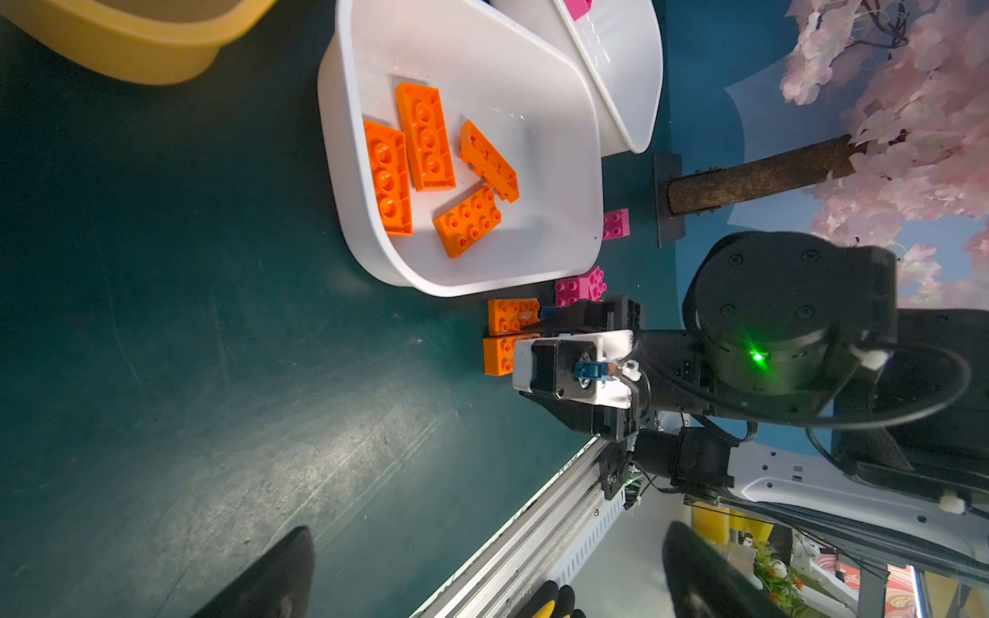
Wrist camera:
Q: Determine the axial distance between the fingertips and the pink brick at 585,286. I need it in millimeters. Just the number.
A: 306
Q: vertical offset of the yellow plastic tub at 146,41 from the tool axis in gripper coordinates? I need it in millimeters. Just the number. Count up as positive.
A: 119
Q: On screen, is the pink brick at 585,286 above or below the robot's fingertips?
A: Above
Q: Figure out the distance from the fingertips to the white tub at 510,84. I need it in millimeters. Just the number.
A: 316
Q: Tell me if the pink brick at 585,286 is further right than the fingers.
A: Yes
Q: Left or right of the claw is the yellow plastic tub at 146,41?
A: left
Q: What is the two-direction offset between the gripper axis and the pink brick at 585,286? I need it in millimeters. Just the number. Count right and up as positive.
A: (111, -35)
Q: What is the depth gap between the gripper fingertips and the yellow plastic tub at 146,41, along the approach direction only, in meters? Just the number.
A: 0.086
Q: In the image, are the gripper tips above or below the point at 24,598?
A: Above
